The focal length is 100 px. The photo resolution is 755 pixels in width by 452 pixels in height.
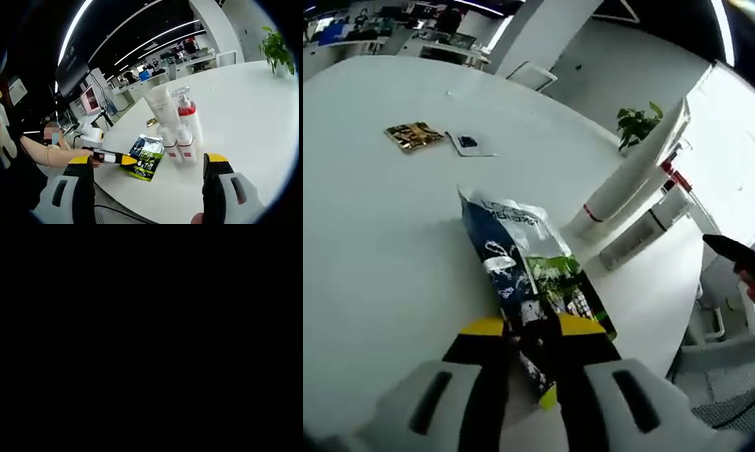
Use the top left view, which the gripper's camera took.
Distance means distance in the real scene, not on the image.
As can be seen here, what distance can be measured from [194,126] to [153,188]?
17.9 centimetres

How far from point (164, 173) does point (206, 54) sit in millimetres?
4118

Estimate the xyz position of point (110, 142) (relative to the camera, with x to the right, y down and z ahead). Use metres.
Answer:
(-0.209, 0.171, 0.510)

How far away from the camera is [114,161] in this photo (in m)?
0.249

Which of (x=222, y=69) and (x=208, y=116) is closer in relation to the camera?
(x=208, y=116)

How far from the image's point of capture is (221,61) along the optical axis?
781mm

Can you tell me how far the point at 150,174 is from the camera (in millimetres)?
232

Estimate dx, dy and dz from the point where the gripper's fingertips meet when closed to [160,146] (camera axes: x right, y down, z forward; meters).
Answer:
(0.029, 0.057, 0.177)

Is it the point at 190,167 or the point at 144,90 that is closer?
the point at 190,167

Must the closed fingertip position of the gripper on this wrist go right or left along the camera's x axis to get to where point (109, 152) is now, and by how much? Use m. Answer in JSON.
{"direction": "left", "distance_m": 0.126}

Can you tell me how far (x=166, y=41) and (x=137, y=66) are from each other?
6.984ft

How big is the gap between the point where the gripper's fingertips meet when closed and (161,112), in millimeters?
110

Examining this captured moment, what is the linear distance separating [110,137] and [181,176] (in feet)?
1.621

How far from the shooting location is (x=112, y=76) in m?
4.889

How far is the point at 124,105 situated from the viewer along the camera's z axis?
13.026ft

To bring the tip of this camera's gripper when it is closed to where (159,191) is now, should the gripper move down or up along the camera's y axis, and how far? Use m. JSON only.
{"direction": "down", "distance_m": 0.131}

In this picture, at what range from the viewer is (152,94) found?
21.3 cm

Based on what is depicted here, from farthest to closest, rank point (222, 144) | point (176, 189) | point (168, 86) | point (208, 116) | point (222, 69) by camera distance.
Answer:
point (168, 86)
point (222, 69)
point (208, 116)
point (222, 144)
point (176, 189)

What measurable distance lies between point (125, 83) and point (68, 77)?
4018mm

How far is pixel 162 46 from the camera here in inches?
173.24

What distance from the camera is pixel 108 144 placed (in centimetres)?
50.2

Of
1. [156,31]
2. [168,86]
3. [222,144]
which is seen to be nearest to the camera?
[222,144]

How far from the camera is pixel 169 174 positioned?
20.7 cm

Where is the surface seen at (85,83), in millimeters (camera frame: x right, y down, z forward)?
(-590, -274, 771)

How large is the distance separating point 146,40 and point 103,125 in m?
4.274

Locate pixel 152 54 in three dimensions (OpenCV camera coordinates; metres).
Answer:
(0.239, -3.129, 4.725)

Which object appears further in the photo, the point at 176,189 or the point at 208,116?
the point at 208,116
